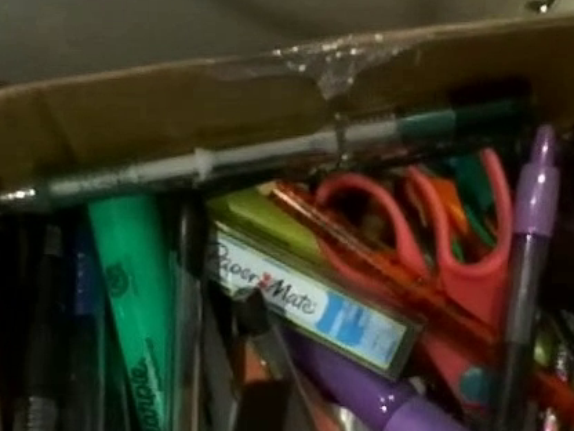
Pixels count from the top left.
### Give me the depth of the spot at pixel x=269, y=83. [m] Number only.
0.236

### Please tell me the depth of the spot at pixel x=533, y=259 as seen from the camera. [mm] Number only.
256

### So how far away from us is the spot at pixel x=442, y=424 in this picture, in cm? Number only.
25.2

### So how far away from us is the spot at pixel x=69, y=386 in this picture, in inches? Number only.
9.9

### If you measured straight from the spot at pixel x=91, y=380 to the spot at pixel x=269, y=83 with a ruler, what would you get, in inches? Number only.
3.4

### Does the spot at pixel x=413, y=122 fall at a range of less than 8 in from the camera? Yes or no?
No.

